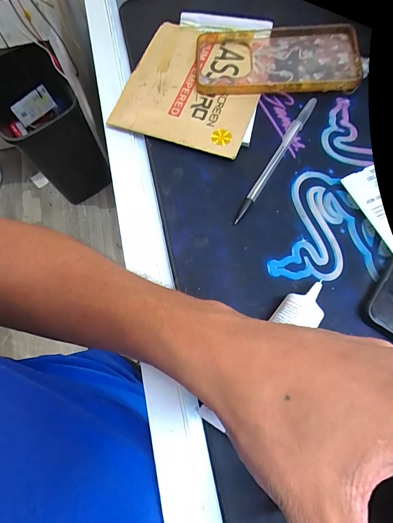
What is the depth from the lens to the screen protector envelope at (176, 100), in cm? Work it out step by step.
Edges: (134, 70), (252, 116)
Physical size across the view ≈ 13.3 cm
Apparent size = √((252 − 134)² + (116 − 70)²) = 127 px
Focal length ≈ 310 px
Distance = focal length × physical size / apparent size = 310 × 13.3 / 127 = 32.5 cm
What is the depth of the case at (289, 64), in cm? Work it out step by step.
Edges: (196, 62), (361, 58)
Physical size across the view ≈ 17.7 cm
Apparent size = √((361 − 196)² + (62 − 58)²) = 165 px
Distance = focal length × physical size / apparent size = 310 × 17.7 / 165 = 33.3 cm
